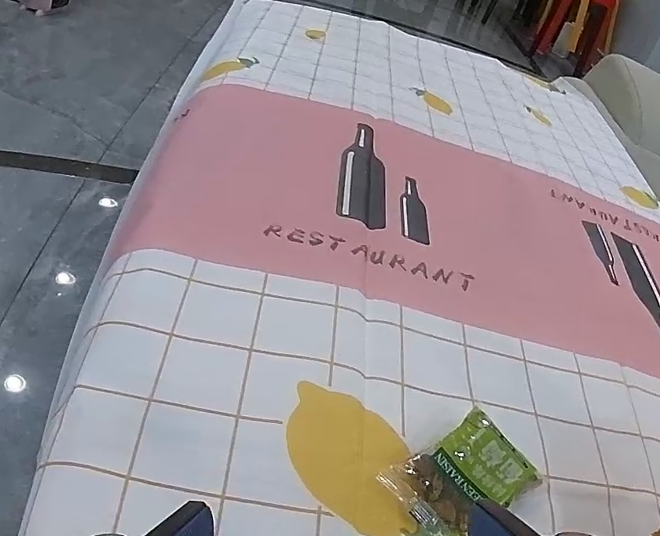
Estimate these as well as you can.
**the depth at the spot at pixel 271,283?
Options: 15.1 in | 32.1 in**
15.1 in

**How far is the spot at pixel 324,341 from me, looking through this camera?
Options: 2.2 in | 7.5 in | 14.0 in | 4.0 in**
14.0 in

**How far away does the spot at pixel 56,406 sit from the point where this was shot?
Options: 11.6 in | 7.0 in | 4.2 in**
11.6 in

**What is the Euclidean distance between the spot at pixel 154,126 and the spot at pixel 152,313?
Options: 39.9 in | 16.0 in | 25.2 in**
39.9 in

